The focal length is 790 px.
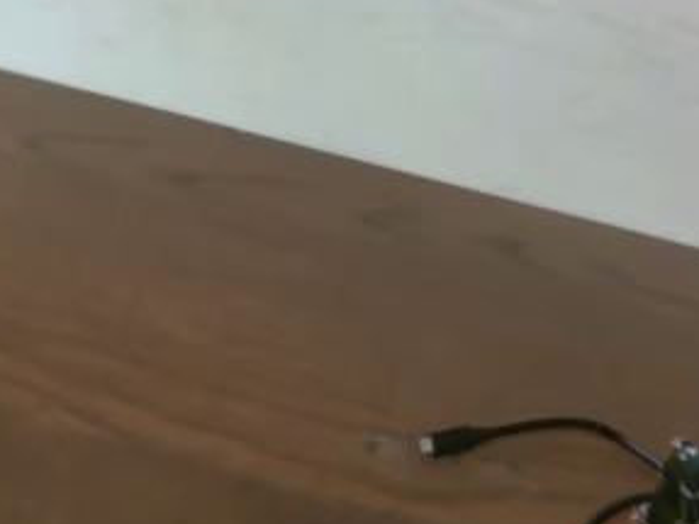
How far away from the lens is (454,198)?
604 millimetres

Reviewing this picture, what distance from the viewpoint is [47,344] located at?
0.35 meters

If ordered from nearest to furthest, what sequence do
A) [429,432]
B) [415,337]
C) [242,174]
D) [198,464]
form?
[198,464]
[429,432]
[415,337]
[242,174]

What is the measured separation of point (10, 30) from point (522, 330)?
444 millimetres

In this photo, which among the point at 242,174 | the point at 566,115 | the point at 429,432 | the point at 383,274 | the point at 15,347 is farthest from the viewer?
the point at 566,115

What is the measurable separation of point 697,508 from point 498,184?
0.55 meters

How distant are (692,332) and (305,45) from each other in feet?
1.06

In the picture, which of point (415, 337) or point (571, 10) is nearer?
point (415, 337)

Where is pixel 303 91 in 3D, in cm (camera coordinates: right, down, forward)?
(-3.7, -13.0, 60.1)

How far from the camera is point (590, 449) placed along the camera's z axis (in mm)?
396

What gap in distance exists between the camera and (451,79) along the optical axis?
58.8 cm

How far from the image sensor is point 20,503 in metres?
0.28

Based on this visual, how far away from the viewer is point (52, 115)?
0.56m

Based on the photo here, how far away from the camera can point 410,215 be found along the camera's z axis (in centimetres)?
56.2

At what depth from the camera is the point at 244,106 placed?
610 mm

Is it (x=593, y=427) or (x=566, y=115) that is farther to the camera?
(x=566, y=115)

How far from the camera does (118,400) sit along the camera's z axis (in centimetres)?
33.7

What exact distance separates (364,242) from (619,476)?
0.20 metres

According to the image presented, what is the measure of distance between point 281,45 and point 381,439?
0.34 m

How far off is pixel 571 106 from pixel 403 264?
19.3 centimetres

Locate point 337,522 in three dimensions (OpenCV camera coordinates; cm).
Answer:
(-0.6, 10.3, 31.5)

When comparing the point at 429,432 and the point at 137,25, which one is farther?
the point at 137,25

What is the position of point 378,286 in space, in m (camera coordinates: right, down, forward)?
(0.015, 0.014, 0.472)
